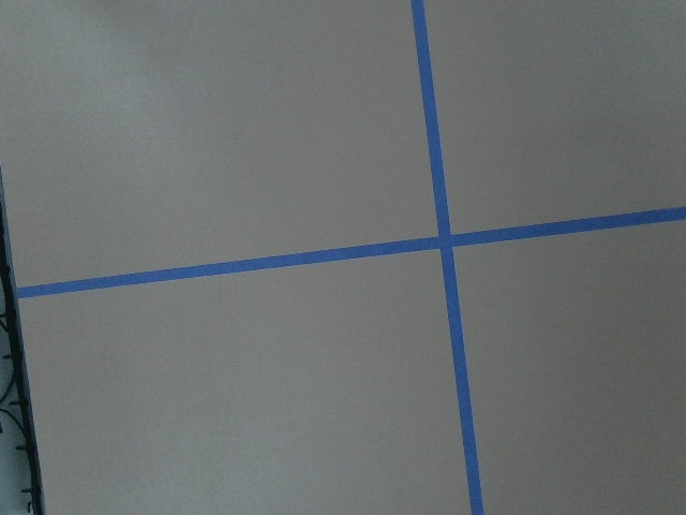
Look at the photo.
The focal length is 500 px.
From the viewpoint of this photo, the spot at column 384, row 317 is 41.9 centimeters away.
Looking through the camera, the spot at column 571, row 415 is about 40.1 centimeters away.
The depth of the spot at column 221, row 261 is 43.7 centimeters.
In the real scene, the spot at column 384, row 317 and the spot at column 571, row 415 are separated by 16.9 centimeters, point to point.
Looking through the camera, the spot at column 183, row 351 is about 44.4 centimeters away.
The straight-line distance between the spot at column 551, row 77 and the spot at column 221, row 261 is 31.1 centimeters.
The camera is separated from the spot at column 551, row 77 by 39.6 centimeters.
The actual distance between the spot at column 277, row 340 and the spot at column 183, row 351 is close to 8.6 centimeters.
